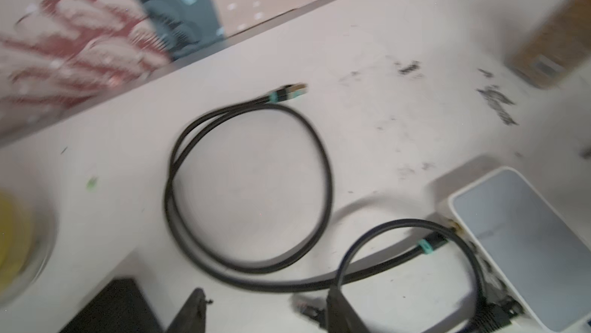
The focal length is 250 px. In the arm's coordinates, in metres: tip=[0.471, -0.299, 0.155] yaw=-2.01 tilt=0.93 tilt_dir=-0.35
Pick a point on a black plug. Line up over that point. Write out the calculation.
Black plug: pixel (489, 319)
Spot straight below the gripper: (280, 294)
Gap right in the picture ≈ 0.154 m
Gap up in the picture ≈ -0.016 m
Picture right, in the arm's axes = (cos(yaw), sin(yaw)) = (cos(-2.01), sin(-2.01)) = (-0.425, -0.905)
Picture up, in the arm's axes = (-sin(yaw), cos(yaw)) = (0.905, -0.425)
Move = gap right * picture right + gap up * picture up = 0.154 * (-0.425, -0.905) + (-0.016) * (0.905, -0.425) = (-0.080, -0.133) m
Goal = tip + move = (0.471, -0.299) + (-0.080, -0.133) = (0.391, -0.432) m
Length of the move = sqrt((-0.080)^2 + (-0.133)^2) = 0.155 m
Lined up before moving (within 0.02 m)? 0.155 >= 0.02, so no
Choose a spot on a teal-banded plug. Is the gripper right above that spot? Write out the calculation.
Teal-banded plug: pixel (429, 245)
Spot straight below the gripper: (280, 294)
Gap right in the picture ≈ 0.126 m
Gap up in the picture ≈ 0.034 m
Picture right, in the arm's axes = (cos(yaw), sin(yaw)) = (cos(-2.01), sin(-2.01)) = (-0.425, -0.905)
Picture up, in the arm's axes = (-sin(yaw), cos(yaw)) = (0.905, -0.425)
Move = gap right * picture right + gap up * picture up = 0.126 * (-0.425, -0.905) + 0.034 * (0.905, -0.425) = (-0.023, -0.128) m
Goal = tip + move = (0.471, -0.299) + (-0.023, -0.128) = (0.448, -0.427) m
Length of the move = sqrt((-0.023)^2 + (-0.128)^2) = 0.130 m
Lined up (within 0.02 m)? 0.130 >= 0.02, so no
